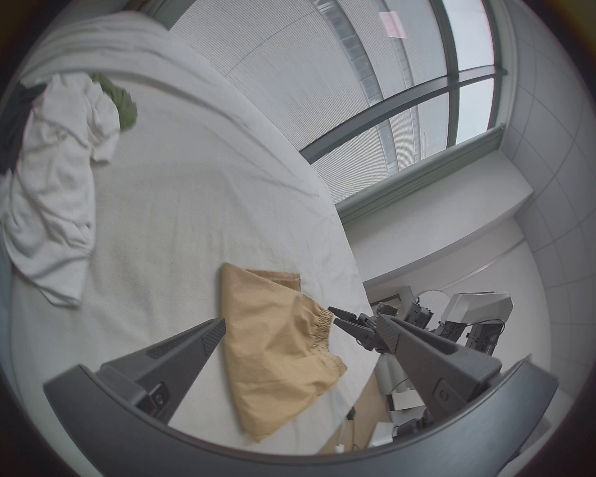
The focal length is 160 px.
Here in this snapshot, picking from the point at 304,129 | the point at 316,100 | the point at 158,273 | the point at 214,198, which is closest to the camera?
the point at 158,273

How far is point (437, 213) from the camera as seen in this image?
1.479 metres

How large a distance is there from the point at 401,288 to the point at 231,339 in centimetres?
244.5

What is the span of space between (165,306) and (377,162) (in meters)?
1.782

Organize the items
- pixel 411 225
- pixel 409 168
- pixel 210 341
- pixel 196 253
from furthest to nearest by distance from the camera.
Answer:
pixel 411 225 > pixel 409 168 > pixel 196 253 > pixel 210 341

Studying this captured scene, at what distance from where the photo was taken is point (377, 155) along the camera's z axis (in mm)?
1322

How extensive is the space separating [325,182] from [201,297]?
1.546m

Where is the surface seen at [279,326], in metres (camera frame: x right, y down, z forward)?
(-0.026, 0.131, 0.220)

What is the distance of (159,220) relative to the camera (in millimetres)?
179

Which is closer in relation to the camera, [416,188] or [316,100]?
[316,100]

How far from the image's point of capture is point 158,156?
197 mm

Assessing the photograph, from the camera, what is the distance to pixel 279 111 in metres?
0.949

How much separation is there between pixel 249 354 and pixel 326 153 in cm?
140.5

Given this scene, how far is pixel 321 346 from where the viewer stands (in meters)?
0.305

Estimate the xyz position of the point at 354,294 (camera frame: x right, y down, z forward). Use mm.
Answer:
(283, 277, 747)

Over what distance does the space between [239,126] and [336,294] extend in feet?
2.262

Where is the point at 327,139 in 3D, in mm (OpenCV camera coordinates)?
(245, -814, 1186)

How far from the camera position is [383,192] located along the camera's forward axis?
1.613 m

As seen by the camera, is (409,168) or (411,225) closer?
(409,168)

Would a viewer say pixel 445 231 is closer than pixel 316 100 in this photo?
No

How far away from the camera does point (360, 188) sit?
1.678 meters

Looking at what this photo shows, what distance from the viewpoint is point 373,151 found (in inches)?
50.67

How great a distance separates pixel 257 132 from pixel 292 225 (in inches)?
16.95
